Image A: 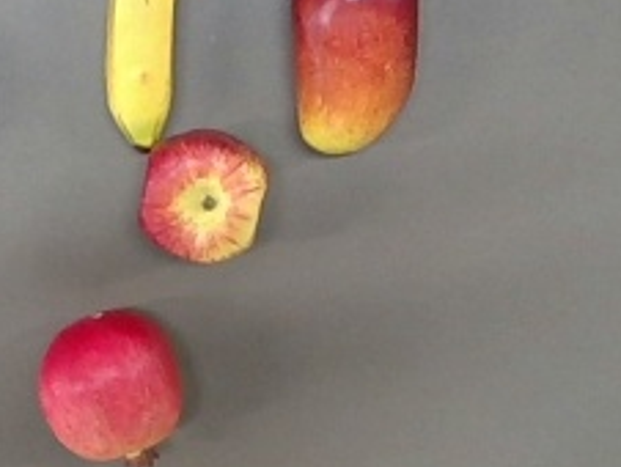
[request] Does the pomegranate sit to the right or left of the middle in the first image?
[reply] left
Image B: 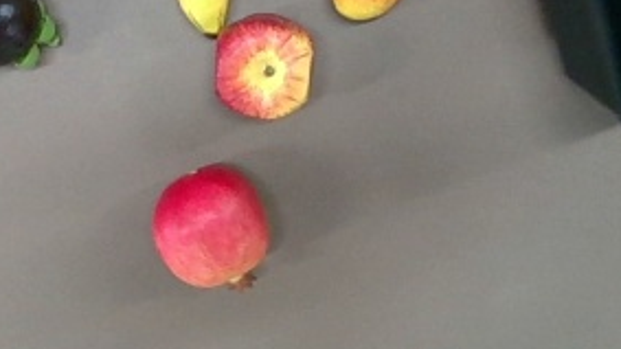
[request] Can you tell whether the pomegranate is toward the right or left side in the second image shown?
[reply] left
